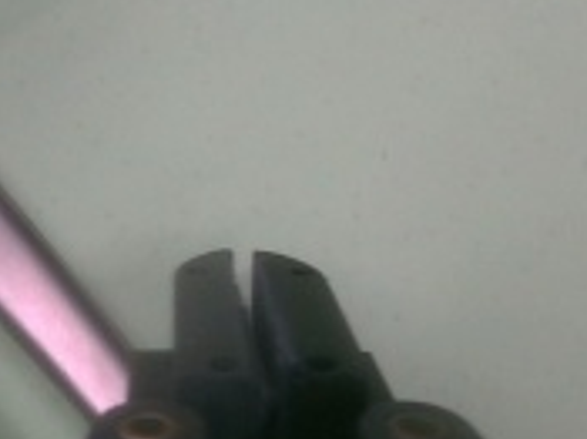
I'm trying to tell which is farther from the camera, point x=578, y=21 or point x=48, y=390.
point x=578, y=21
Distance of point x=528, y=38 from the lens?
146 millimeters
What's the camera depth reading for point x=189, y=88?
130 millimeters
